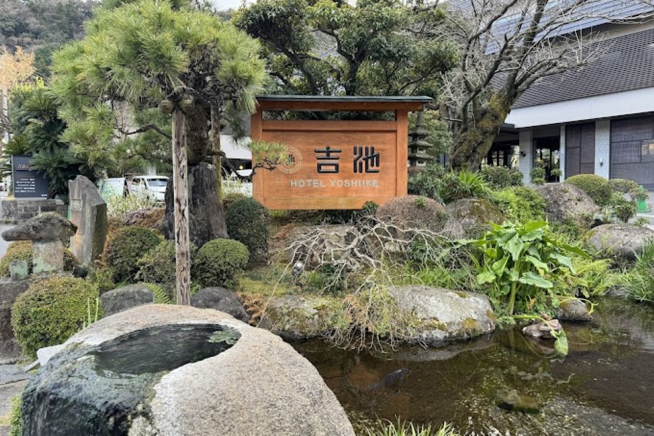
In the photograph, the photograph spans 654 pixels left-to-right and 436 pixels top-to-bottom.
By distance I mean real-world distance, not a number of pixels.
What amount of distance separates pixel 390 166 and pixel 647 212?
11245 millimetres

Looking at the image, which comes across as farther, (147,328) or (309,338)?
(309,338)

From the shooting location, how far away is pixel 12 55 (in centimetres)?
3847

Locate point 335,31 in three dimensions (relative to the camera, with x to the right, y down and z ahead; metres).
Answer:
(0.16, -3.68, 9.00)

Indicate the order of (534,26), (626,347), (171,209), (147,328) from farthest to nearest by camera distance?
(534,26), (171,209), (626,347), (147,328)

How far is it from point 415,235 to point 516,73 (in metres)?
6.36

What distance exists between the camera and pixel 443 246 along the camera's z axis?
653 cm

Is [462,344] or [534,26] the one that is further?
[534,26]

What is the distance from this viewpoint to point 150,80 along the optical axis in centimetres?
436

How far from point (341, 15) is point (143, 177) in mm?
10725

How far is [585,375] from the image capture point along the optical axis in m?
4.32

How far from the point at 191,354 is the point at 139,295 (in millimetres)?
3059

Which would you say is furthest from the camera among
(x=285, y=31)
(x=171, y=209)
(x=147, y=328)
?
(x=285, y=31)

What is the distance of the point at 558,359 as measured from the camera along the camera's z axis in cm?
472

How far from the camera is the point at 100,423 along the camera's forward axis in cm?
158

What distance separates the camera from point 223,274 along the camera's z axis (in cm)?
567

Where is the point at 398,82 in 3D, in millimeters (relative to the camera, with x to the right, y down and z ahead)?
(1551, -2939, 9891)

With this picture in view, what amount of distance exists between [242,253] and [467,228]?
3.36m

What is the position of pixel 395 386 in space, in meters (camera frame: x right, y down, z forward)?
(0.62, 1.52, 4.12)

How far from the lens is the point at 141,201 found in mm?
10117

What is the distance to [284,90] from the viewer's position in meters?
9.88

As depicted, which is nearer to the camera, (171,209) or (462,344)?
(462,344)

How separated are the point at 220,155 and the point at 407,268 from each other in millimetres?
3127
